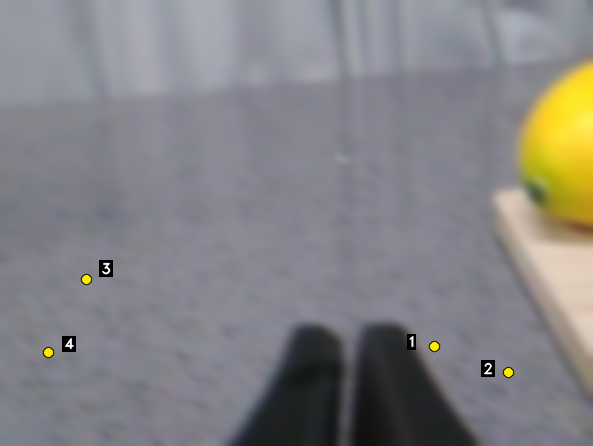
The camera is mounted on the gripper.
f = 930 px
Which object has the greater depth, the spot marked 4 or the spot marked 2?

the spot marked 4

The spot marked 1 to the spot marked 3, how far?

around 17 centimetres

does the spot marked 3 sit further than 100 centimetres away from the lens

no

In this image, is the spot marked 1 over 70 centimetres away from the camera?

no

